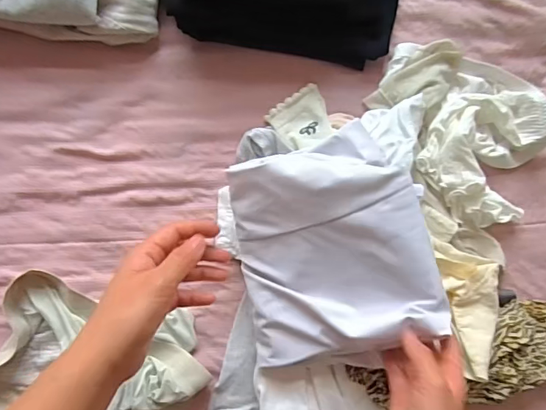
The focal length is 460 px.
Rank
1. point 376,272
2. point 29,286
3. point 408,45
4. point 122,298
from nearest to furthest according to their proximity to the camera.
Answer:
point 122,298 → point 376,272 → point 29,286 → point 408,45

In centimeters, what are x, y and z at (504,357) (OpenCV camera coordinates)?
(26.0, 17.1, 51.1)

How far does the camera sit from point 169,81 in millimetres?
527

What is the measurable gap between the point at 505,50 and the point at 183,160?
0.42 metres

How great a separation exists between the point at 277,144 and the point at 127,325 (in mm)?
279

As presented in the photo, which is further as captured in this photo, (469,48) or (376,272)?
(469,48)

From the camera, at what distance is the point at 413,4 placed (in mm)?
558

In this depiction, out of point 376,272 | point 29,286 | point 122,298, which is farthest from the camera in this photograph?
point 29,286

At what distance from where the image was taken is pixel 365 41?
0.54 meters

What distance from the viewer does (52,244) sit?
51.2 cm

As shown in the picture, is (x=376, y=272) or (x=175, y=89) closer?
(x=376, y=272)

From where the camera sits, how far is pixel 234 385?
0.52 meters

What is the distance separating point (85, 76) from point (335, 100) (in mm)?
287

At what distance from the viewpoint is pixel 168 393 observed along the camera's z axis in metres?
0.48

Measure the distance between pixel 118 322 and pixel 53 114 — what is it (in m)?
0.30

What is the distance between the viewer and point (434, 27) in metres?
0.56

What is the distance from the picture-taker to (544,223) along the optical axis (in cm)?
56.2

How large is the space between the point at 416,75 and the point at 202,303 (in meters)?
0.36

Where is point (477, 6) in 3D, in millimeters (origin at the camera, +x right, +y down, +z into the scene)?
(251, -244, 558)

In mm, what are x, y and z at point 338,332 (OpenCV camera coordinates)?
(65, 126, 453)

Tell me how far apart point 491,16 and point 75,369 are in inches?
22.86

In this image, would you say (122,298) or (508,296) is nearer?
(122,298)

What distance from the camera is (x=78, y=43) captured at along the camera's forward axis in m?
0.51
